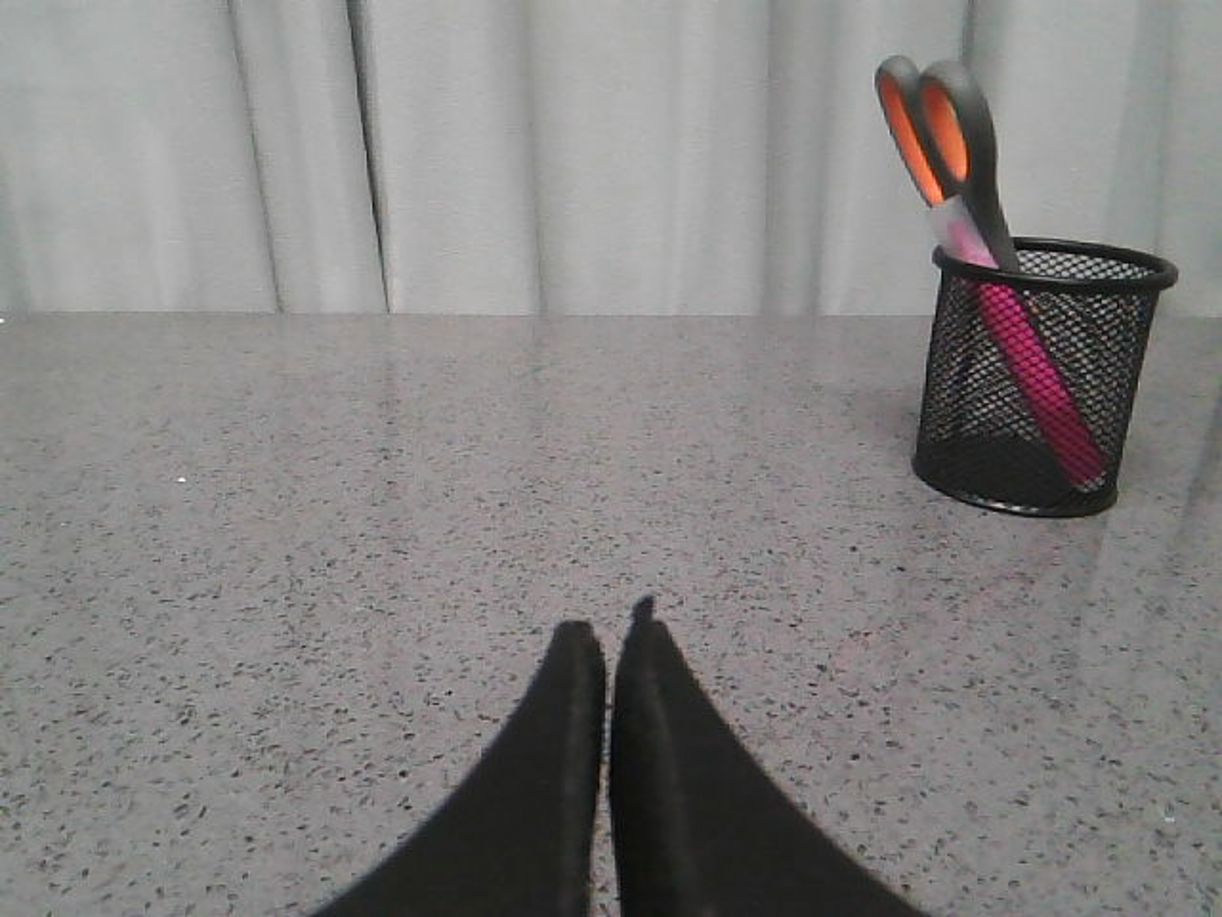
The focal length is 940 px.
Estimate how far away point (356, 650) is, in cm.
28.3
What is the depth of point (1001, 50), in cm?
63.2
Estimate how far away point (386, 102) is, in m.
0.595
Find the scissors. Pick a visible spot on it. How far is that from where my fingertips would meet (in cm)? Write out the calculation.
Where the fingertips would meet: at (609, 688), depth ≈ 11.6 cm
Scissors: at (936, 109), depth ≈ 36.7 cm
Forward = object depth - fingertip depth = 36.7 - 11.6 = 25.1 cm
Right of the fingertips ≈ 12.6 cm
Down from the fingertips ≈ -15.3 cm
Distance = √(forward² + right² + down²) = √(25.1² + 12.6² + (-15.3)²) = 32.0 cm
